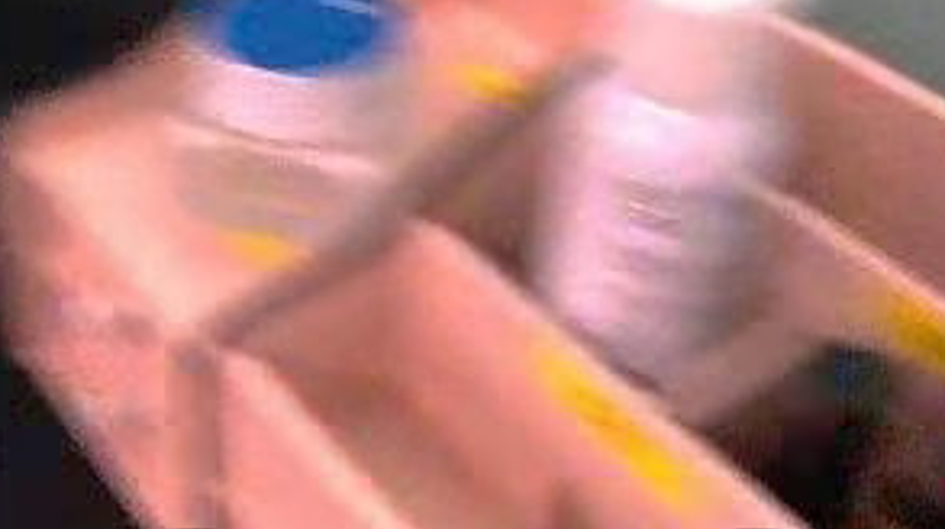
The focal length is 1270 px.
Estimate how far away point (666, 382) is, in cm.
29.7
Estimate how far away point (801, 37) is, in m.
0.34
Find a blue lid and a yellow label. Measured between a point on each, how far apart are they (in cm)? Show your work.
Blue lid: pixel (304, 24), depth ~ 32.6 cm
Yellow label: pixel (569, 379), depth ~ 28.6 cm
Difference in the image plane ~ 10.5 cm
Depth difference = 32.6 - 28.6 = 4.0 cm
Distance = sqrt(difference in the image plane**2 + depth difference**2) = sqrt(10.5**2 + 4.0**2) = 11.2 cm
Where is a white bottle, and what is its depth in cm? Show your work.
Location: (669, 143)
Edge pixels: (567, 119), (770, 181)
Size in the image = sqrt((770 - 567)**2 + (181 - 119)**2) = 212 px
Physical size ~ 4.5 cm
Depth = focal length * physical size / size in the image = 1270 * 4.5 / 212 = 27.0 cm
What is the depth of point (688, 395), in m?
0.28
